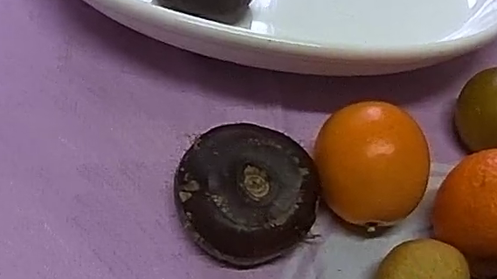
Input: Quick check: width of the dark fruit at pixel column 247, row 188?
A. 4 centimeters
B. 2 centimeters
Output: A. 4 centimeters
Input: Give me the depth of the yellow-green fruit at pixel column 417, row 267.
A. 14 centimeters
B. 25 centimeters
Output: A. 14 centimeters
Input: please estimate depth for the dark fruit at pixel column 247, row 188
A. 27 centimeters
B. 9 centimeters
C. 15 centimeters
Output: C. 15 centimeters
